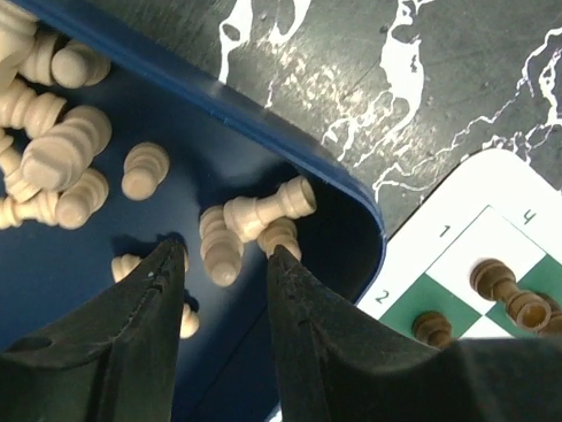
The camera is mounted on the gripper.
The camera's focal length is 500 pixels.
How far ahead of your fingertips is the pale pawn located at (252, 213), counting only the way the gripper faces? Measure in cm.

2.3 centimetres

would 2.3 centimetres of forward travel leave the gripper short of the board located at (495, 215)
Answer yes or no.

Yes

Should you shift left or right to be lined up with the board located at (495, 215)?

Right

